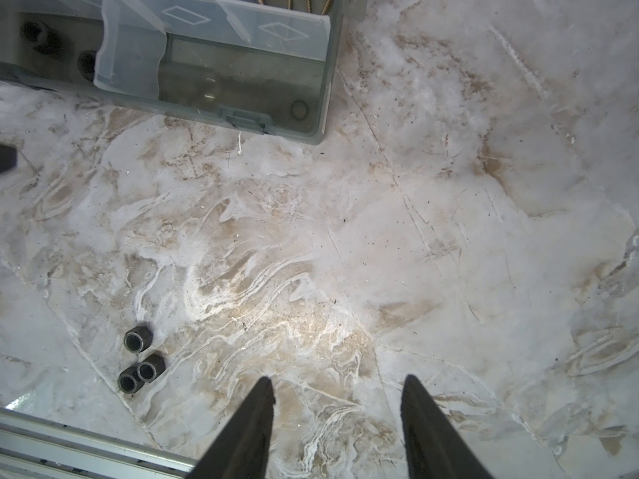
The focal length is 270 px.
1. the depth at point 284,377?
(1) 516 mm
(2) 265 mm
2
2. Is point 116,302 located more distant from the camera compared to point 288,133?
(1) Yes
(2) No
1
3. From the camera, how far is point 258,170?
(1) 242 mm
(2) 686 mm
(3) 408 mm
1
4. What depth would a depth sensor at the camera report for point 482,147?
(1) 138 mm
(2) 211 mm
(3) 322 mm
2
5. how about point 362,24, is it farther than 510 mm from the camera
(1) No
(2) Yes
1
